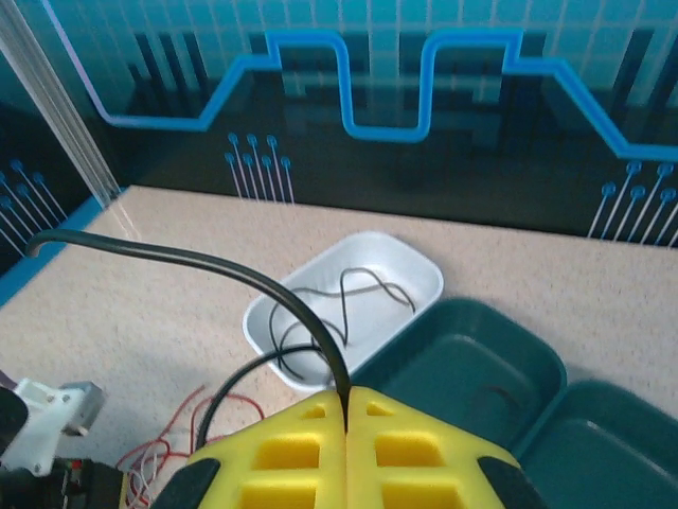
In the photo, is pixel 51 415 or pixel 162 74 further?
pixel 162 74

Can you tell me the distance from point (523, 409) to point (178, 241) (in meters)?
0.592

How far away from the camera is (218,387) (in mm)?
517

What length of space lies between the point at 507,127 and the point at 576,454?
409 mm

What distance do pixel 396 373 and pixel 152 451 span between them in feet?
0.965

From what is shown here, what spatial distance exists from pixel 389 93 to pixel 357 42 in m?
0.080

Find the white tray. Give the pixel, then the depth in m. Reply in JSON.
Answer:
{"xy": [424, 265], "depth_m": 0.554}

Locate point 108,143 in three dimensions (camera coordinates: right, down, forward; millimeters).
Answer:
(-457, -227, 811)

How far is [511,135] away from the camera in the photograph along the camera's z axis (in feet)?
1.886

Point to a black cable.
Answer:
(211, 260)

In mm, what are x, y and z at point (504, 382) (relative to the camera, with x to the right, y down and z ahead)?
(192, 144, 482)

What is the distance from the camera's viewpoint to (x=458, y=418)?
45.9 centimetres

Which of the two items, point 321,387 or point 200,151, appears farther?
point 200,151

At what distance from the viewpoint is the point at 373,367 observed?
0.458m

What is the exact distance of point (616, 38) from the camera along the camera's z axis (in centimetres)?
46.7

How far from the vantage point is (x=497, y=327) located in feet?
1.590

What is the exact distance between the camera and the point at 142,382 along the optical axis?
53.2 cm

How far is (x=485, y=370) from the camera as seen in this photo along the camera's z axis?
495 millimetres

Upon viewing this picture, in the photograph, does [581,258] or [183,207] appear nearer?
[581,258]
